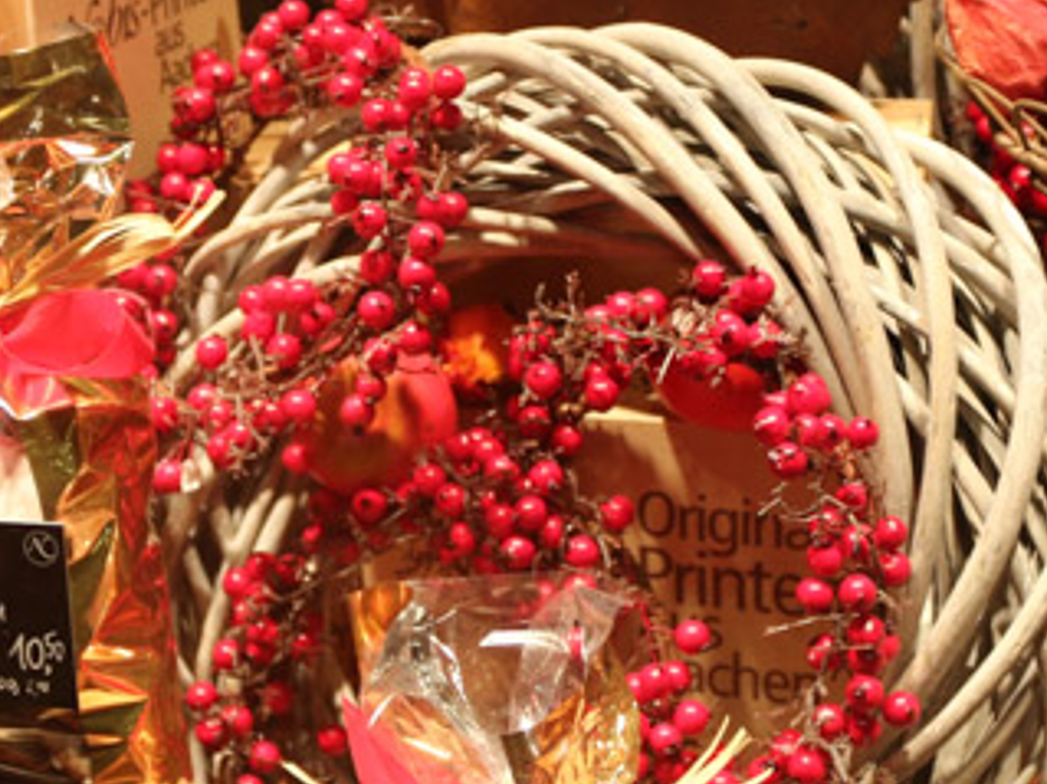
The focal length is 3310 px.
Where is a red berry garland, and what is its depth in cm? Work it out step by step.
Location: (484, 431)
Edges: (162, 149), (858, 752)
Apparent size = sqrt((858 - 162)^2 + (752 - 149)^2) = 921 px
Real size ≈ 31.5 cm
Distance = focal length * real size / apparent size = 3310 * 31.5 / 921 = 113.2 cm
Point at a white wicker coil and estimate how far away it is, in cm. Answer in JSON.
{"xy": [940, 457], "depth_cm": 107.2}
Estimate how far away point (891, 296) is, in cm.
110.6
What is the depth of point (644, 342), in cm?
112.0
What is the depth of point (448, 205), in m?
1.119
